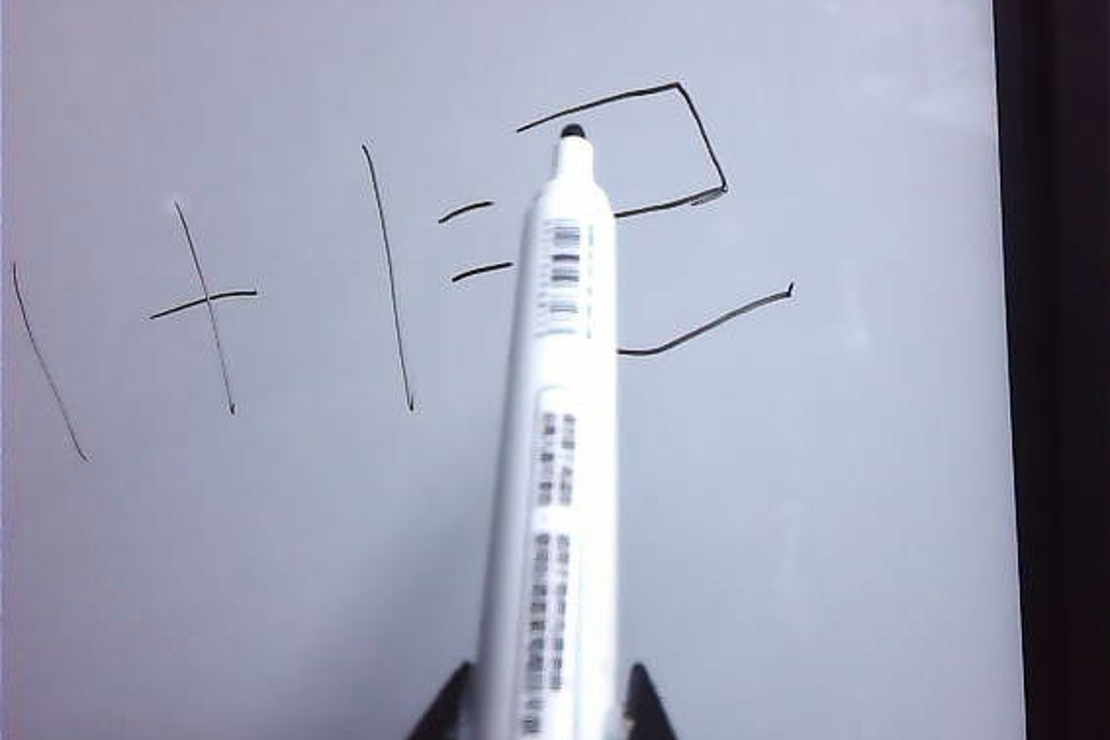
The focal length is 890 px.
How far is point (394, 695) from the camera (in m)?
0.50
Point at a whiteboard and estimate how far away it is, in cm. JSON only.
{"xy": [844, 555], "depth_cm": 42.8}
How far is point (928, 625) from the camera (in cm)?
43.4
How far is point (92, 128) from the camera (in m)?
0.42
